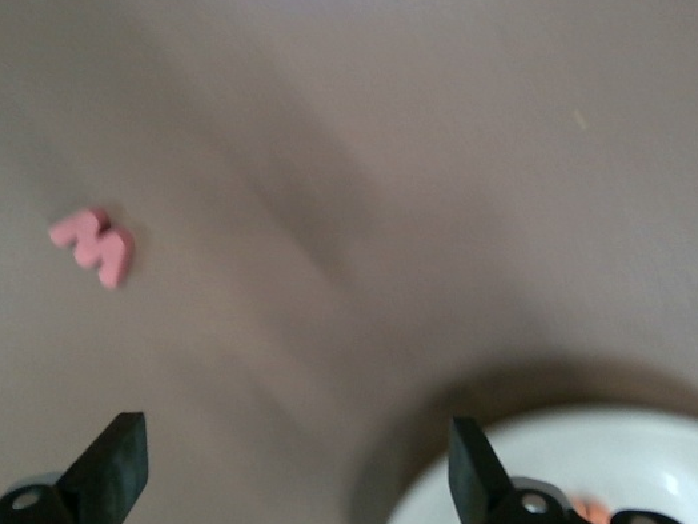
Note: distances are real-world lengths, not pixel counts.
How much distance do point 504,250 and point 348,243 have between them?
0.06 meters

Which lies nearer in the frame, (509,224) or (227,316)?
(509,224)

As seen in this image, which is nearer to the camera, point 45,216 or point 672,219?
point 672,219

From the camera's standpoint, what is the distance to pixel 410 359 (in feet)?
0.76

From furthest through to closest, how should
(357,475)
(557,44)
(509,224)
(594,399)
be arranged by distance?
(357,475) → (594,399) → (509,224) → (557,44)

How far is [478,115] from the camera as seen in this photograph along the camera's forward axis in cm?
19.5

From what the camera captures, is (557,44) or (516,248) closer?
(557,44)

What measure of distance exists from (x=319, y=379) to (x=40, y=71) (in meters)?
0.18

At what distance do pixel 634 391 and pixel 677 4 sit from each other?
0.15 metres

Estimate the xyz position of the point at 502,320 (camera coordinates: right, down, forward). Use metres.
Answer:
(0.065, 0.025, 0.221)

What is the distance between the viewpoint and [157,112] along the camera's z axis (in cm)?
20.5

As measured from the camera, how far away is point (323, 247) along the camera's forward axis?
0.715ft

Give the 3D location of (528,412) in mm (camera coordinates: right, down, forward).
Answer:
(80, 67, 234)

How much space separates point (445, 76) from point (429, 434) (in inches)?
6.19

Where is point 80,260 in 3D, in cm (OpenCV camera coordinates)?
(-11.8, -0.1, 22.4)

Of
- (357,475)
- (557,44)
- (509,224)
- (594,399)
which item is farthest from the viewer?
(357,475)

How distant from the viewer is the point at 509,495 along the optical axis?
0.11 meters

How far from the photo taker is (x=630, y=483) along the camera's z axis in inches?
9.16

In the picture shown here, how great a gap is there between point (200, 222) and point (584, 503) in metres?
0.21

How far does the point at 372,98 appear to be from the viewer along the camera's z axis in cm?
19.6

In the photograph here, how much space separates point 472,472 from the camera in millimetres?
124

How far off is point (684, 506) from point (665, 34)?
19.9 cm

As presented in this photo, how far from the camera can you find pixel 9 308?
24.3 cm
